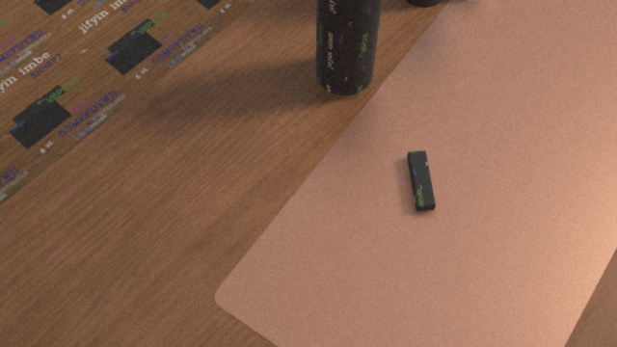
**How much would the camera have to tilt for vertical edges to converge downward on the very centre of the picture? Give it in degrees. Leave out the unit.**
30

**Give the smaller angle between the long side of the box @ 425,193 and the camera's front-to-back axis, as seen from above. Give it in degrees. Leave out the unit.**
4

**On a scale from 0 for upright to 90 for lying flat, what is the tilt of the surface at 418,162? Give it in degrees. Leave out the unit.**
90

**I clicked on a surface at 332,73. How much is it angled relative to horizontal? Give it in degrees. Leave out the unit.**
90

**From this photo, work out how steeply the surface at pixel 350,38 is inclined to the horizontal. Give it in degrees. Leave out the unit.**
90

